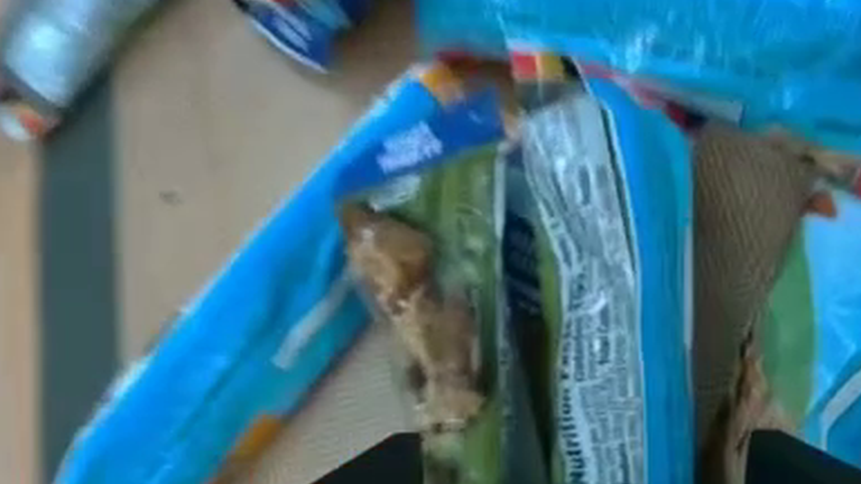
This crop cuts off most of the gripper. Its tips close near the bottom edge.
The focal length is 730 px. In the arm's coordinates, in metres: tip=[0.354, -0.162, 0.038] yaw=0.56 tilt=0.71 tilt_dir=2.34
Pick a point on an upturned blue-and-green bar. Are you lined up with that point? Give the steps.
Upturned blue-and-green bar: at (575, 379)
Where the gripper would land if it went straight down: (598, 481)
Gap right in the image ≈ -0.003 m
Gap up in the image ≈ 0.017 m
Image right, in the arm's axes = (cos(yaw), sin(yaw)) = (cos(0.56), sin(0.56)) = (0.847, 0.531)
Image up, in the arm's axes = (-sin(yaw), cos(yaw)) = (-0.531, 0.847)
Move = gap right × image right + gap up × image up = -0.003 × (0.847, 0.531) + 0.017 × (-0.531, 0.847) = (-0.012, 0.013) m
Goal = tip + move = (0.354, -0.162) + (-0.012, 0.013) = (0.342, -0.149) m
Distance to move = √((-0.012)² + 0.013²) = 0.018 m
Lined up (within 0.02 m)? 0.018 < 0.02, so yes
